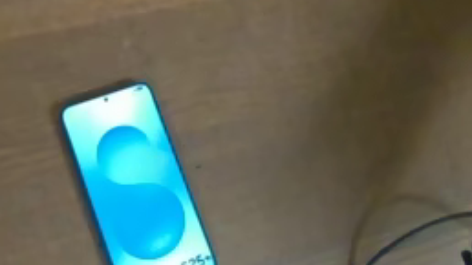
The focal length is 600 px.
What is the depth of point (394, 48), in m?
0.58
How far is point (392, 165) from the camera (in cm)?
53.8
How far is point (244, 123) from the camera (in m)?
0.51
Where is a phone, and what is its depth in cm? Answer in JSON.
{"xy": [158, 249], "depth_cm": 44.2}
